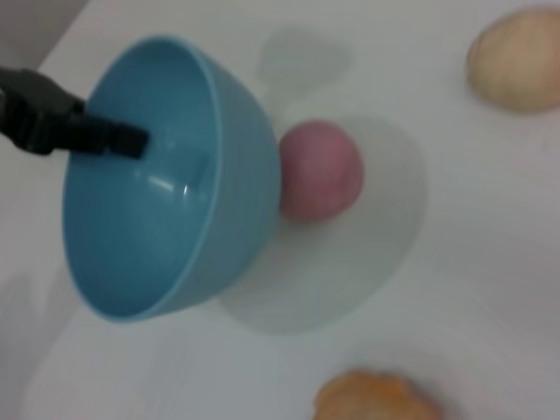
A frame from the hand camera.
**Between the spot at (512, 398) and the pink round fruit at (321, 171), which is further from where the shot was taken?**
the pink round fruit at (321, 171)

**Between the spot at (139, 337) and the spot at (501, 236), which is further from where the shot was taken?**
the spot at (139, 337)

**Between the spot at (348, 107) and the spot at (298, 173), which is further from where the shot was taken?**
the spot at (348, 107)

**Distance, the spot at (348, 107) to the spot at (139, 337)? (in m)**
approximately 0.215 m

